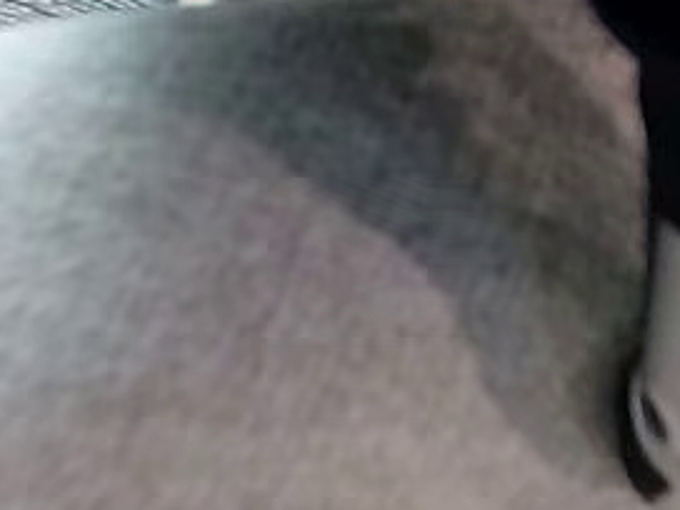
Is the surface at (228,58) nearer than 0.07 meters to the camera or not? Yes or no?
no
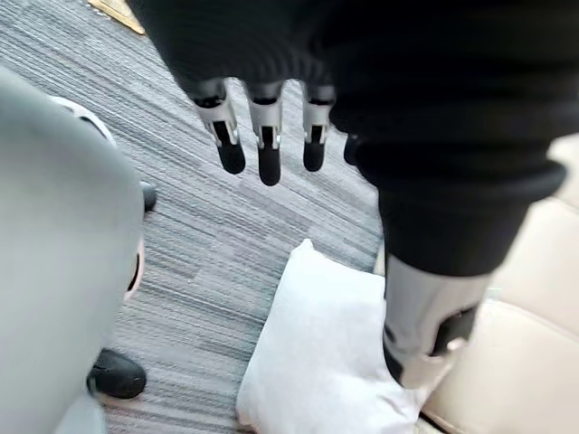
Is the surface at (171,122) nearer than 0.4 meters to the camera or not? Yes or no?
no
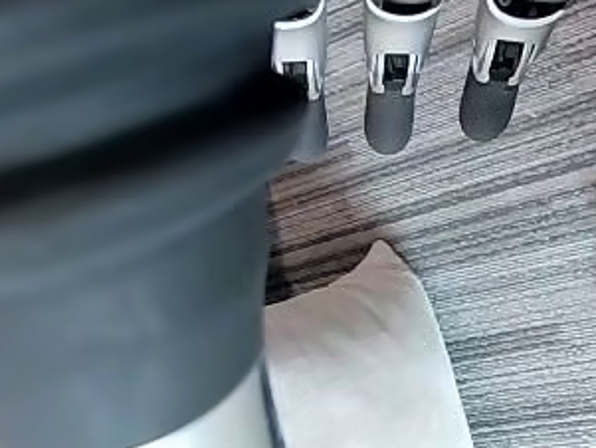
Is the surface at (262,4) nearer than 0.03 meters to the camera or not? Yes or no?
no
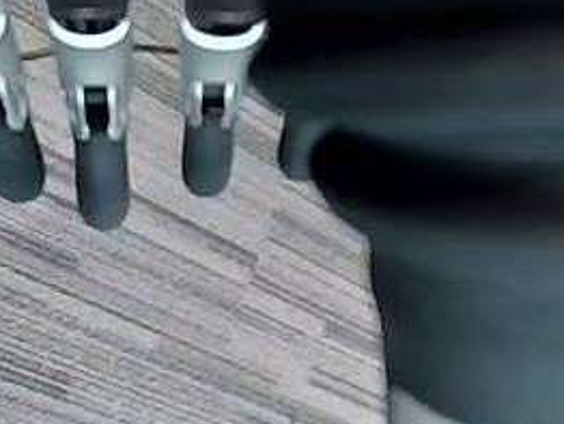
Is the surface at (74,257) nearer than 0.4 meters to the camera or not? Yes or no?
no
